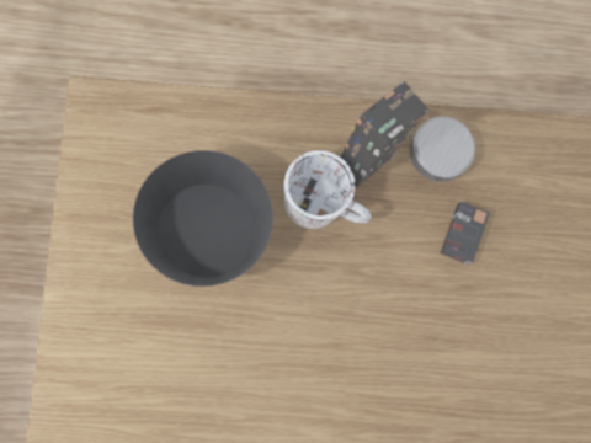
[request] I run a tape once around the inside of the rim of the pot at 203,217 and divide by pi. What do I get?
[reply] Approximately 16.5 cm.
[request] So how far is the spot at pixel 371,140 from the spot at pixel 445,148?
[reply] Approximately 19.6 cm.
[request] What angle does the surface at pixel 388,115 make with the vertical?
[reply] Approximately 90 deg.
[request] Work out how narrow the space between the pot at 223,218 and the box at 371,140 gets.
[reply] Approximately 11.2 cm.
